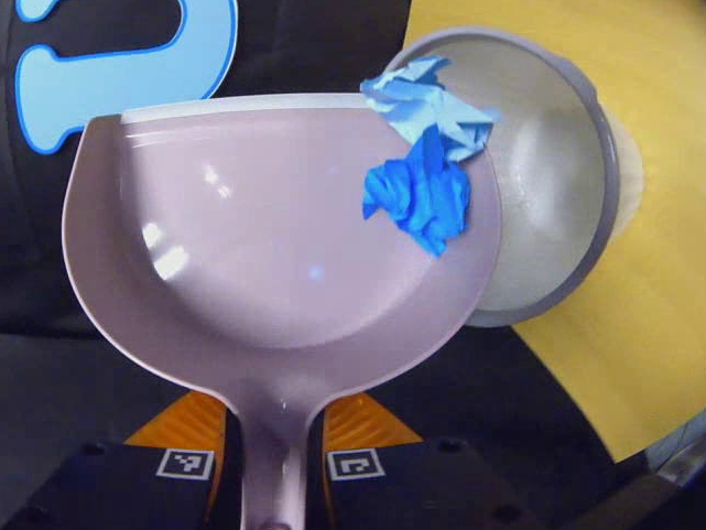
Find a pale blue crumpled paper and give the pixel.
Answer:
[426,108]

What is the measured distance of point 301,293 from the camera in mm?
156

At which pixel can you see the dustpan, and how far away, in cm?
(272, 247), 15.5 cm

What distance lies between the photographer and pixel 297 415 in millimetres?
110

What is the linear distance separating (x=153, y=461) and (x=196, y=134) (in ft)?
0.501

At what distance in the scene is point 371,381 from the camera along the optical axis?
0.393ft

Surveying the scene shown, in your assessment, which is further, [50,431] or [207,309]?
[50,431]

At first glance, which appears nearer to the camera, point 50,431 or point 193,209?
point 193,209

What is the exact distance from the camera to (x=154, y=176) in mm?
144

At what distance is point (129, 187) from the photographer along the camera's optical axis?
142 mm

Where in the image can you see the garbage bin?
(542, 170)

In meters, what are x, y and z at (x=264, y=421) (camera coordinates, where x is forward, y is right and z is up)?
(0.108, -0.027, -0.062)

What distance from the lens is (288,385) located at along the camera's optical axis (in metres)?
0.124

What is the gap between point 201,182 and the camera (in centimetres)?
14.8

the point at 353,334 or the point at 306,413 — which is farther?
the point at 353,334

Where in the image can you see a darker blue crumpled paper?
(421, 191)

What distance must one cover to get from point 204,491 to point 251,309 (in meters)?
0.101

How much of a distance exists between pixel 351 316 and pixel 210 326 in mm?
63

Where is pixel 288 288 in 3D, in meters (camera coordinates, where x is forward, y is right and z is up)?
(0.155, -0.029, -0.012)

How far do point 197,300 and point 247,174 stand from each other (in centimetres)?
7.0

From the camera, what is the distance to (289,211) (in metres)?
0.155
